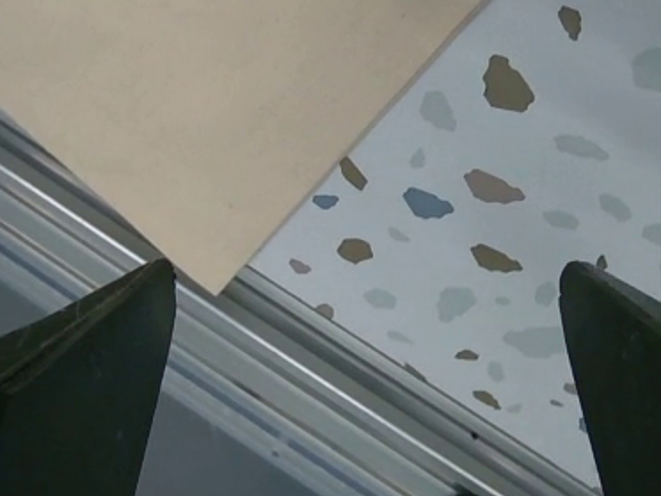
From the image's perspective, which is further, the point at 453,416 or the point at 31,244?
the point at 31,244

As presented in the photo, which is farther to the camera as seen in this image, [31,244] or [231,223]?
[31,244]

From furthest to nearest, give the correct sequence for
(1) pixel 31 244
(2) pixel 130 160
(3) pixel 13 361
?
1. (1) pixel 31 244
2. (2) pixel 130 160
3. (3) pixel 13 361

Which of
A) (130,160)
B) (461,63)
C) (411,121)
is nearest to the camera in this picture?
(461,63)

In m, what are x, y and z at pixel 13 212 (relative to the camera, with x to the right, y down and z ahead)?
(-0.163, -0.019, 0.368)

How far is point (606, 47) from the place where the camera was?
0.190m

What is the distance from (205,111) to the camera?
0.268m

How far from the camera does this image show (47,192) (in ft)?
1.144

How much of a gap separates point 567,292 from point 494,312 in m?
0.126

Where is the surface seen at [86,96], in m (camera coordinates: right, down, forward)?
(-0.101, -0.063, 0.292)

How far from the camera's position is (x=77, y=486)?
0.106 meters

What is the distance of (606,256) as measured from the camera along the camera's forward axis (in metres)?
0.232

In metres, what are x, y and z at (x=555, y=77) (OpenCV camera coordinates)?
(0.067, -0.051, 0.203)

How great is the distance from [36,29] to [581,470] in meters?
0.293

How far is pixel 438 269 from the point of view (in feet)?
0.883

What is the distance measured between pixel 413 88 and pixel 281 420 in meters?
0.214

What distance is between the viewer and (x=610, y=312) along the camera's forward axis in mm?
118

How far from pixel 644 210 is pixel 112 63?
203 millimetres

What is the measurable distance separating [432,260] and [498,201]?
40 mm

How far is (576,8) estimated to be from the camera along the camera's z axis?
18.8 centimetres

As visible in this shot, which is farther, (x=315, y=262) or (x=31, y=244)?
(x=31, y=244)

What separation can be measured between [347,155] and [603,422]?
0.498 feet

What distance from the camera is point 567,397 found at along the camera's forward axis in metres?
0.280
